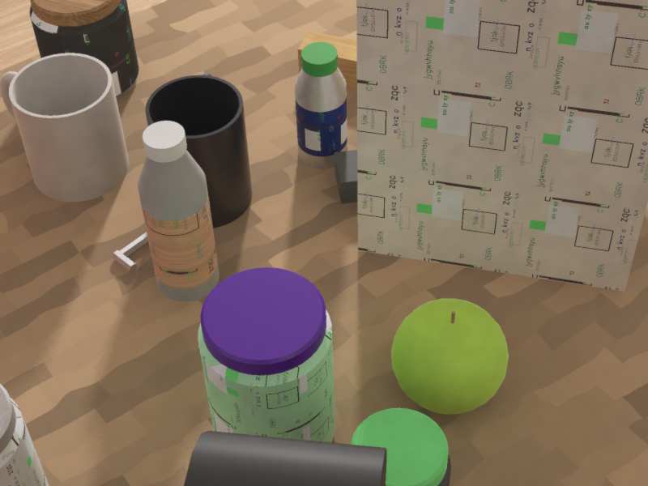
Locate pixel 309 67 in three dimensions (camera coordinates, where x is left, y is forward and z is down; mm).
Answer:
(12, 934, -144)

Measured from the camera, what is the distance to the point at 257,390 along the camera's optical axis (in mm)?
710

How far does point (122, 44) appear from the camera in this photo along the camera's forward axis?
1.04 meters

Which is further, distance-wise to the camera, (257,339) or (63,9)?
(63,9)

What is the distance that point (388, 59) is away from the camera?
0.79 meters

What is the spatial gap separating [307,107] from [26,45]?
5.704 feet

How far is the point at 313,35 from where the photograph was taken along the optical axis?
1.08m

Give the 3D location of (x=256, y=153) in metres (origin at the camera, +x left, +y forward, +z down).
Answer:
(0.061, 1.020, -0.080)

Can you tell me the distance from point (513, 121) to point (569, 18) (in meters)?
0.10

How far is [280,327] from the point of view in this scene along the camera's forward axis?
713 mm

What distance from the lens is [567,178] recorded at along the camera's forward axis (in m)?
0.83

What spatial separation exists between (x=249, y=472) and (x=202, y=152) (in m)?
0.51

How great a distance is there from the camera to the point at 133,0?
8.676 feet

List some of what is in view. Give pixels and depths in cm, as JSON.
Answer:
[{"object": "mug", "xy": [73, 140], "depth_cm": 93.4}, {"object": "jar", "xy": [268, 356], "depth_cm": 69.7}]

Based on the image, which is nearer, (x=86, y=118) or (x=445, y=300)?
(x=445, y=300)

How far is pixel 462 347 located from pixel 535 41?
0.21 m

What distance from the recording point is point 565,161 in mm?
815

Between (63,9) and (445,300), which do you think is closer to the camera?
(445,300)
